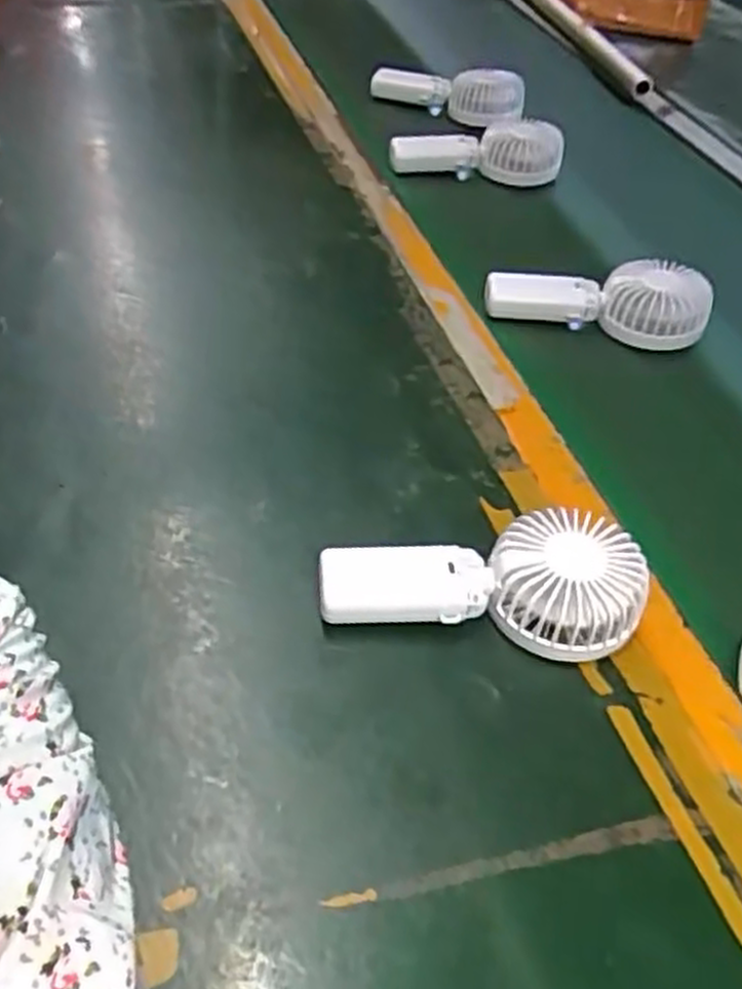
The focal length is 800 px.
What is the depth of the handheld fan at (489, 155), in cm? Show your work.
Opposite edges: (389, 153), (564, 153)
Physical size ≈ 19.6 cm
Apparent size = 564 - 389 = 175 px
Distance from the camera = focal length · physical size / apparent size = 800 · 19.6 / 175 = 89.6 cm
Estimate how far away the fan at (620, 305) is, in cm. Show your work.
Opposite edges: (485, 305), (713, 305)
Physical size ≈ 19.9 cm
Apparent size = 713 - 485 = 228 px
Distance from the camera = focal length · physical size / apparent size = 800 · 19.9 / 228 = 69.8 cm
